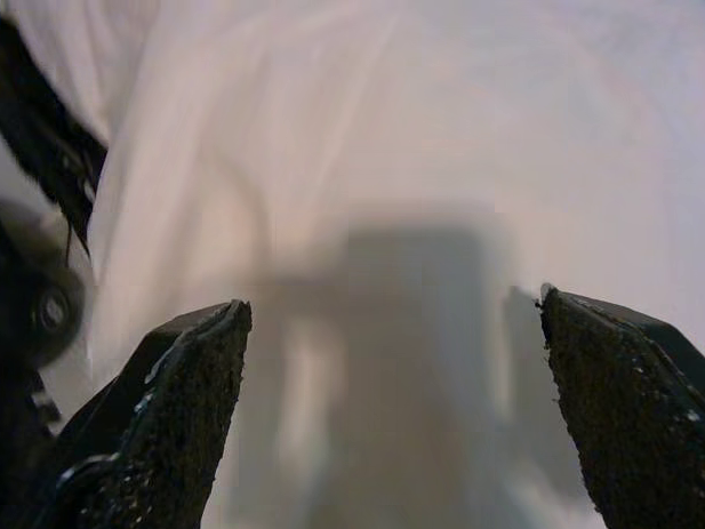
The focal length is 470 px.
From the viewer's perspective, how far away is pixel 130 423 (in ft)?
0.204

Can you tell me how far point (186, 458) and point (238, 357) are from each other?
0.097ft

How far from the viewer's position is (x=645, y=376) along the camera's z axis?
69mm

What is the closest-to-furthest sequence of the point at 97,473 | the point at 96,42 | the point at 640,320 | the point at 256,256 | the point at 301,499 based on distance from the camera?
the point at 97,473 → the point at 640,320 → the point at 301,499 → the point at 256,256 → the point at 96,42

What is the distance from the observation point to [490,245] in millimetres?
133

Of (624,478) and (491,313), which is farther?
(491,313)

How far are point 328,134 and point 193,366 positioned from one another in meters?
0.103

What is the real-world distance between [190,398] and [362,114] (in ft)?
0.374

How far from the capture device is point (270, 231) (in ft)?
0.496

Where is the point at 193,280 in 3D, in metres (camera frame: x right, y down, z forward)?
(-0.050, 0.005, 0.147)

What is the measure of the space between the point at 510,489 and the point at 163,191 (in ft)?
0.461

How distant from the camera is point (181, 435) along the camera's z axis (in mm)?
73

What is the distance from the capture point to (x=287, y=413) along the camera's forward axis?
0.126 metres

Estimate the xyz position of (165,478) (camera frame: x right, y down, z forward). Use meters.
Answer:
(-0.027, 0.031, 0.067)

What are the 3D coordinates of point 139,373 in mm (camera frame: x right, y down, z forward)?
(-32, 16, 70)

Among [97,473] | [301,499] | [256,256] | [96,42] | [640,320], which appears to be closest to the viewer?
[97,473]

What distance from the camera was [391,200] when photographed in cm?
14.3

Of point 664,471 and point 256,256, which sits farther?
point 256,256

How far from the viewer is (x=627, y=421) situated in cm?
7.3

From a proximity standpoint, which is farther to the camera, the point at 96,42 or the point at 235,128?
the point at 96,42

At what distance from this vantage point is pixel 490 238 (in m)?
0.134
